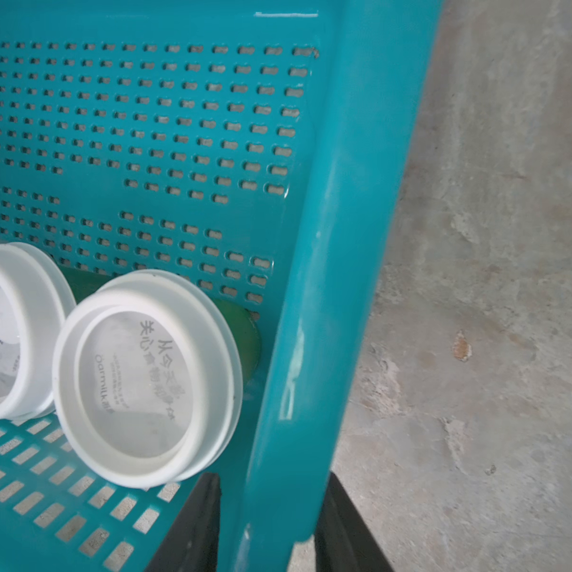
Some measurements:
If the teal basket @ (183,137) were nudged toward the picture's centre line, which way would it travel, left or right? right
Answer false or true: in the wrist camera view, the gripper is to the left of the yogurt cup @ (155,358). false
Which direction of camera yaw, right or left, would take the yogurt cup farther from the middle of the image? right
